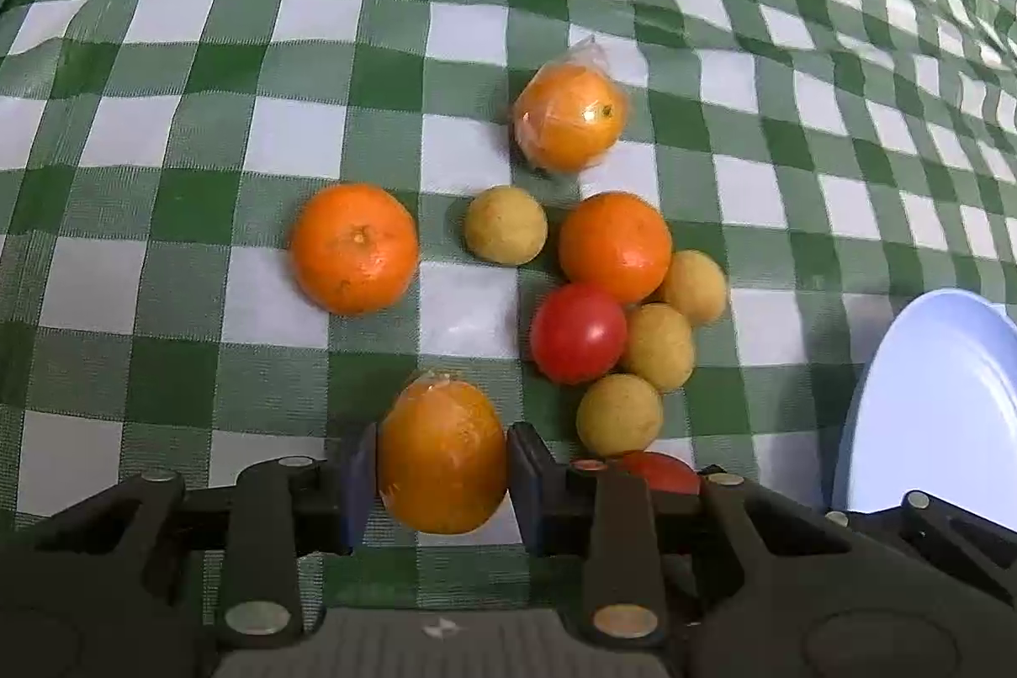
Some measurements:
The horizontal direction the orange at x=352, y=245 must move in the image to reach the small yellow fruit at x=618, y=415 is right.
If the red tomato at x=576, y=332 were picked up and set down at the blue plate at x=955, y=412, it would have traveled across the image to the right.
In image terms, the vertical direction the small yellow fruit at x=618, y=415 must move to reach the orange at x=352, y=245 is up.
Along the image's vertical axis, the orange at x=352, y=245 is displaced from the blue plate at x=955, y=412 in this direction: up.
